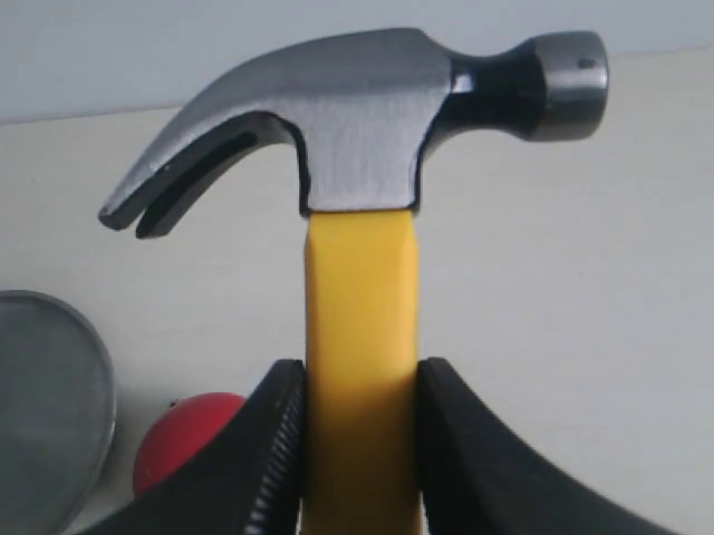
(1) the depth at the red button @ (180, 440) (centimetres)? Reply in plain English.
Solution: 31.7 centimeters from the camera.
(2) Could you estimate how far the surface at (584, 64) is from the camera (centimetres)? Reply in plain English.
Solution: Looks like 9.8 centimeters.
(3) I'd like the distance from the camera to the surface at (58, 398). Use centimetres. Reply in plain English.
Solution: Somewhere near 40.7 centimeters.
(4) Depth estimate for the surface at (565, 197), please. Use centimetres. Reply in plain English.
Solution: Estimated at 39.7 centimeters.
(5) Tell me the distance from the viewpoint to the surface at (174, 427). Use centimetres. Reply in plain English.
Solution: 32.3 centimeters, roughly.
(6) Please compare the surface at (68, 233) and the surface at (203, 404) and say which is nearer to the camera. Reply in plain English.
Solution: The surface at (203, 404) is closest.
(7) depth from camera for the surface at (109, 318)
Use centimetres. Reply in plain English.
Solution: Maybe 42.8 centimeters.
